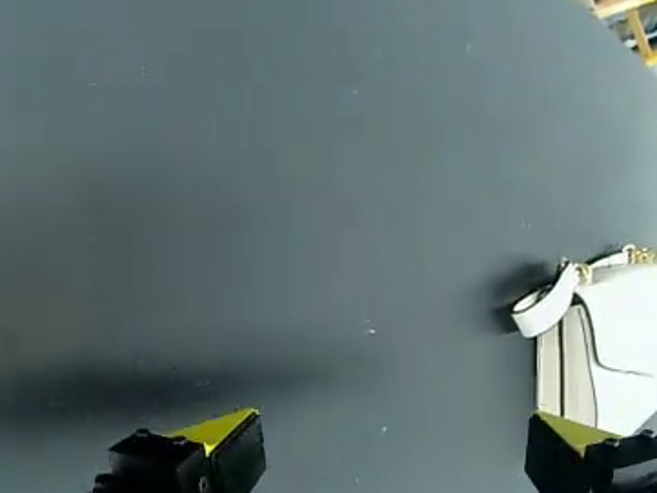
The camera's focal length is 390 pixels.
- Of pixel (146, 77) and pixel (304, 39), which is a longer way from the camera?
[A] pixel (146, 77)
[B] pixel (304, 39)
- [B] pixel (304, 39)
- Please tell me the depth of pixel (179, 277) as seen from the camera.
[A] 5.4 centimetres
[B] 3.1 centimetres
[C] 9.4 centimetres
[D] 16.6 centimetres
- [D] 16.6 centimetres
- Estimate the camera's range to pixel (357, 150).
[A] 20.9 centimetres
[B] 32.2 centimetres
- [A] 20.9 centimetres
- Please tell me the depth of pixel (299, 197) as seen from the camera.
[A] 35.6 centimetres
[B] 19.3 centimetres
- [B] 19.3 centimetres
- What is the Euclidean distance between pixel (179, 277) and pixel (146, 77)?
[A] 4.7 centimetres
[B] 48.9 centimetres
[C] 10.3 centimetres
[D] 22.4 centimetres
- [C] 10.3 centimetres
